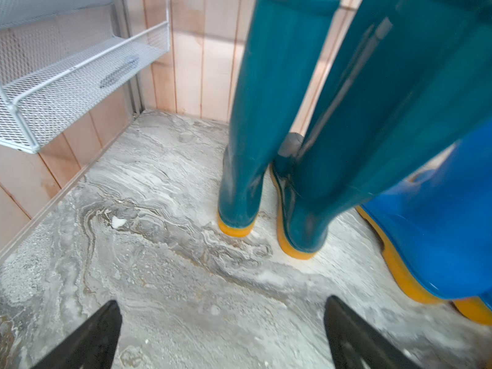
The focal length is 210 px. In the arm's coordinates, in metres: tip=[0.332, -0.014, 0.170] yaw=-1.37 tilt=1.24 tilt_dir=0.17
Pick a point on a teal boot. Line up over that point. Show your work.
Teal boot: at (290, 25)
Where the gripper would land: (208, 358)
Offset right in the image: about 0.029 m
Offset up in the image: about 0.101 m
Image right, in the arm's axes = (cos(yaw), sin(yaw)) = (cos(-1.37), sin(-1.37)) = (0.199, -0.980)
Image up, in the arm's axes = (-sin(yaw), cos(yaw)) = (0.980, 0.199)
Move = offset right * image right + offset up * image up = 0.029 * (0.199, -0.980) + 0.101 * (0.980, 0.199) = (0.105, -0.008) m
Target = tip + move = (0.332, -0.014) + (0.105, -0.008) = (0.437, -0.022) m
Distance to move = sqrt(0.105^2 + (-0.008)^2) = 0.105 m
Lined up to begin with (within 0.02 m)? 0.105 >= 0.02, so no
